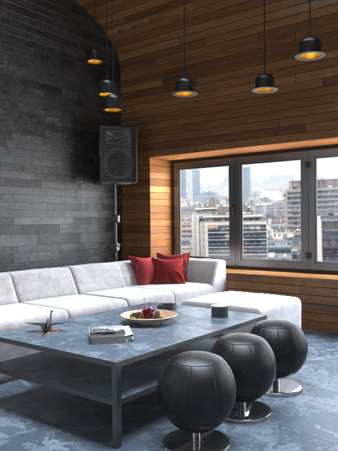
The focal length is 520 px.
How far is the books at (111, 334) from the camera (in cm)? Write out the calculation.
Edge pixels: (89, 335), (133, 333)
True size ≈ 26.9 cm
Size in pixels = sqrt((133 - 89)^2 + (335 - 333)^2) = 44 px
Depth = focal length * true size / size in pixels = 520 * 26.9 / 44 = 317.9 cm
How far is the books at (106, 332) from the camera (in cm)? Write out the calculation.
Edge pixels: (89, 332), (125, 330)
True size ≈ 21.7 cm
Size in pixels = sqrt((125 - 89)^2 + (332 - 330)^2) = 36 px
Depth = focal length * true size / size in pixels = 520 * 21.7 / 36 = 313.4 cm
